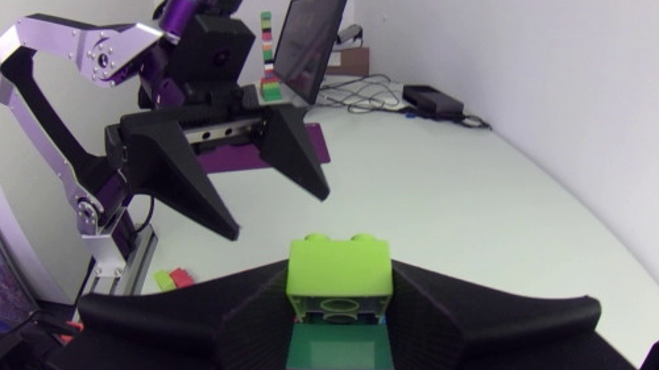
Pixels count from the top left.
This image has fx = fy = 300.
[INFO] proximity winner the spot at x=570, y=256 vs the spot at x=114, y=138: spot at x=114, y=138
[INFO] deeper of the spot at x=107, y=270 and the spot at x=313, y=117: spot at x=313, y=117
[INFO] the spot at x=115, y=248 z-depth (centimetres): 32.5
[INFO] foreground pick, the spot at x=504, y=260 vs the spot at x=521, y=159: spot at x=504, y=260
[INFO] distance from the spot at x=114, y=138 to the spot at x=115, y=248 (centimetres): 27.1
